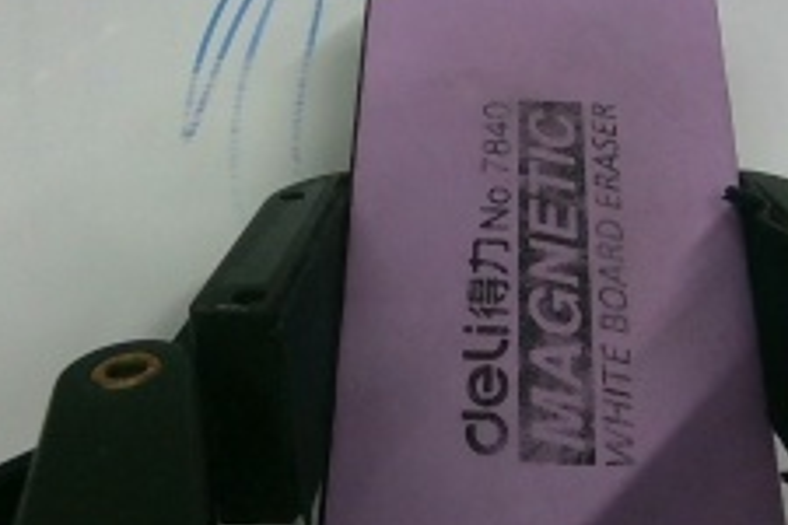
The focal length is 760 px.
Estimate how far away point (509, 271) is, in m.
0.08
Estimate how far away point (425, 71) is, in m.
0.09
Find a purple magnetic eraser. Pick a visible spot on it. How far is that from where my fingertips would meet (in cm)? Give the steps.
Where the fingertips would meet: at (538, 250), depth ≈ 11.2 cm
Purple magnetic eraser: at (555, 488), depth ≈ 7.5 cm
Ahead = object depth − fingertip depth = 7.5 − 11.2 = -3.7 cm
Right of the fingertips ≈ -0.2 cm
Down from the fingertips ≈ 2.1 cm
Total distance = √(ahead² + right² + down²) = √((-3.7)² + (-0.2)² + 2.1²) = 4.3 cm
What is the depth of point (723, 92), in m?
0.09
